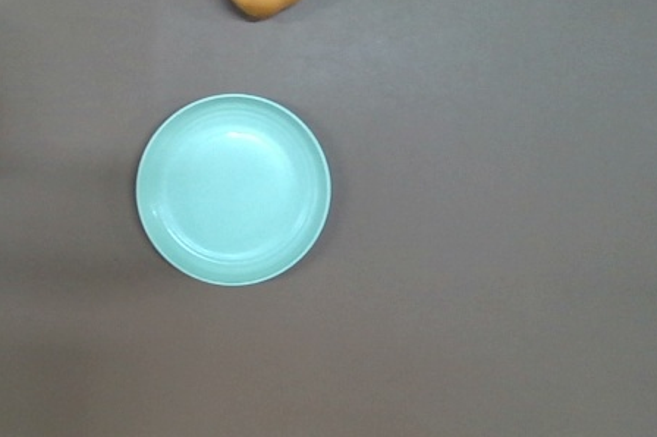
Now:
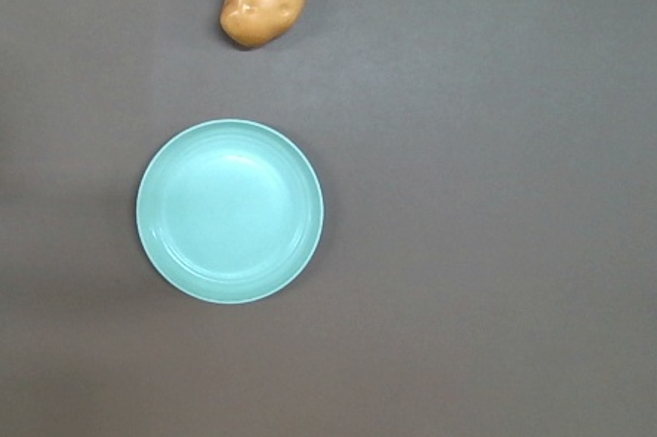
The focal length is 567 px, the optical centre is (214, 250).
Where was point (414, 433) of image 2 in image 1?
[415, 419]
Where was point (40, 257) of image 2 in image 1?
[36, 234]
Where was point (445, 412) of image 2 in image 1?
[447, 399]
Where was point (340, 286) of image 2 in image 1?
[345, 269]
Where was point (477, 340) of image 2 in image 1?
[482, 327]
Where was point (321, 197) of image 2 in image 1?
[329, 177]
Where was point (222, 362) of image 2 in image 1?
[221, 345]
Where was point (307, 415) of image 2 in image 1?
[307, 400]
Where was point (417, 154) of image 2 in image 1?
[428, 135]
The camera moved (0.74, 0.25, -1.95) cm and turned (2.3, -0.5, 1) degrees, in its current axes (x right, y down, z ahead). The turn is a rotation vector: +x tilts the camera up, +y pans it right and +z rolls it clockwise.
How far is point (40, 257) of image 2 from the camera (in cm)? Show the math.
Same point in image 1: (36, 234)
Lens distortion: small
Without the rotation = (36, 234) rotated by (-2.3, 0.5, -1) degrees = (41, 260)
Parallax in y = 260 - 257 = 3 px, too small to triangulate
Depth by eye ≈ 64.0 cm
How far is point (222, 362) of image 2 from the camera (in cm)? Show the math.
Same point in image 1: (221, 345)
Lens distortion: small
Without the rotation = (221, 345) rotated by (-2.3, 0.5, -1) degrees = (228, 368)
Parallax in x = 228 - 222 = 6 px, too small to triangulate
Depth by eye ≈ 66.3 cm
